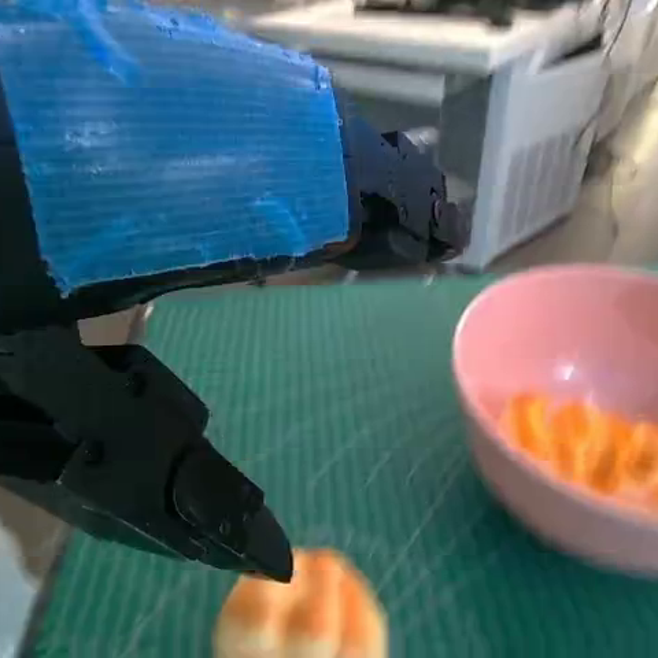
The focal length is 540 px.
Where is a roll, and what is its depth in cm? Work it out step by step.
Pixel: (302, 624)
Opposite edges: (224, 603), (379, 603)
Size in the image = 379 − 224 = 155 px
True size ≈ 6.8 cm
Depth = focal length × true size ÷ size in the image = 540 × 6.8 ÷ 155 = 23.7 cm
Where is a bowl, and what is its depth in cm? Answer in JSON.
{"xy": [628, 357], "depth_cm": 34.4}
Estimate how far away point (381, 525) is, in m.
0.30
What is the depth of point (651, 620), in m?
0.26
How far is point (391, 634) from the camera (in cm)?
25.6
